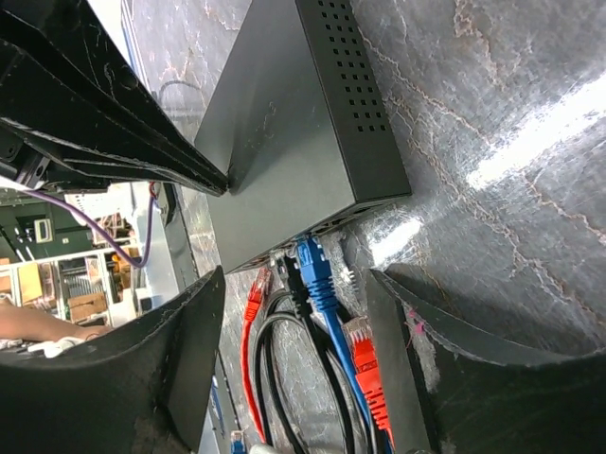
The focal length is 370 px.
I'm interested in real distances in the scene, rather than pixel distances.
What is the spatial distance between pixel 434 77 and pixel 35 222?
520.2cm

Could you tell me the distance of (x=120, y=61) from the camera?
0.146 metres

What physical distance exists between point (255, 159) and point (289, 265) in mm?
56

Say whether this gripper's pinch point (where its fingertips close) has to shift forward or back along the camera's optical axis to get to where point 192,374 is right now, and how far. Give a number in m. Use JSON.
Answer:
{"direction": "back", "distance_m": 0.050}

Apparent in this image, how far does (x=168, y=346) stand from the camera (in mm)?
82

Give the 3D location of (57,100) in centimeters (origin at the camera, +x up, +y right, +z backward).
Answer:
(4.4, -8.5, -12.8)

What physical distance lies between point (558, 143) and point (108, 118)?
0.155 meters

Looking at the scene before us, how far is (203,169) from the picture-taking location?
7.70 inches

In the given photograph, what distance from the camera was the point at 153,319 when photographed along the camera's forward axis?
93 mm

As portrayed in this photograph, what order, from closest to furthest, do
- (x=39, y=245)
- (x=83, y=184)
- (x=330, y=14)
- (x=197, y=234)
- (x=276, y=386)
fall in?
(x=330, y=14)
(x=276, y=386)
(x=197, y=234)
(x=83, y=184)
(x=39, y=245)

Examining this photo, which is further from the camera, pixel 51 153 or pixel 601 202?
pixel 51 153

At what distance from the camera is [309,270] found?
165 mm

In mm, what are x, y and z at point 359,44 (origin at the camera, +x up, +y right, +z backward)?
(68, 21, -136)

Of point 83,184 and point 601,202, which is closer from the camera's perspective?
point 601,202

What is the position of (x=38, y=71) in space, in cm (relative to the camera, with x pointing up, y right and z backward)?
(5.0, -8.5, -11.8)

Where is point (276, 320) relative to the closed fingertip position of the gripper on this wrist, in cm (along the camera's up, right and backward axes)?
(-3.8, -1.4, -8.6)

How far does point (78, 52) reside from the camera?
129mm

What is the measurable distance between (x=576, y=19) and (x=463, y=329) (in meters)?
0.073

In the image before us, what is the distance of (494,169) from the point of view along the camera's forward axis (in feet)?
0.334

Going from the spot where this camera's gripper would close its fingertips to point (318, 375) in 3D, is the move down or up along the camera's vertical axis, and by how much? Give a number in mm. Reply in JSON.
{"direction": "down", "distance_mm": 64}

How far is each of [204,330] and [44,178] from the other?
425mm

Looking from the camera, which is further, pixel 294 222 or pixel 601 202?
pixel 294 222

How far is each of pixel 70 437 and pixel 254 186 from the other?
0.140 m

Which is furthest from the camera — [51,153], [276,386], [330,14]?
[276,386]

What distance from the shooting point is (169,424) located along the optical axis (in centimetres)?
8.2

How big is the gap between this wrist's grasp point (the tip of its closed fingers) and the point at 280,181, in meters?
0.042

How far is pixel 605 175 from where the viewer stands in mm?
80
